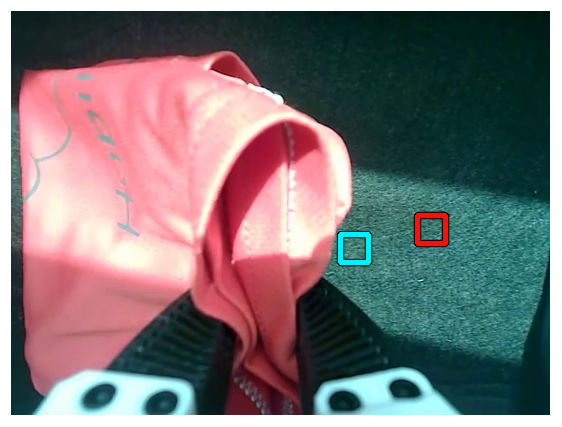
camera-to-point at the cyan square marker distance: 19.3 centimetres
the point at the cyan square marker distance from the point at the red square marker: 3.8 centimetres
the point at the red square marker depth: 18.9 centimetres
